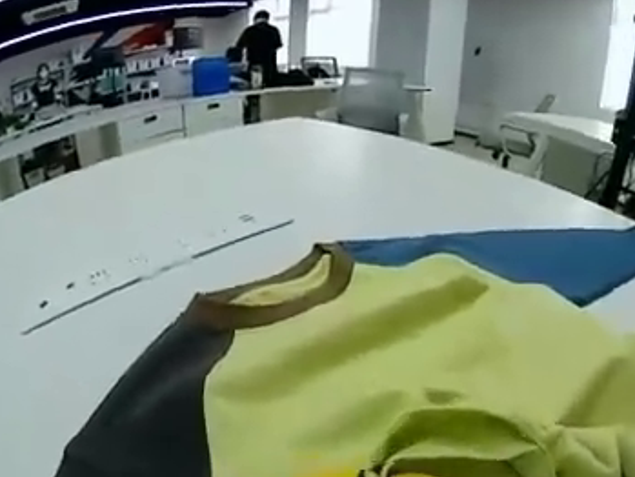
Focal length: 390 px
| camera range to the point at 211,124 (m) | 2.21 |
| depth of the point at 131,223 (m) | 0.43 |
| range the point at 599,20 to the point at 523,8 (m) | 0.98 |
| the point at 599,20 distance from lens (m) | 2.98 |
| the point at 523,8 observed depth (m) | 3.65 |
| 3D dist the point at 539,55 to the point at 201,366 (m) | 4.97 |
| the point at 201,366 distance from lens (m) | 0.22 |
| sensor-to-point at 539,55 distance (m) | 3.70 |
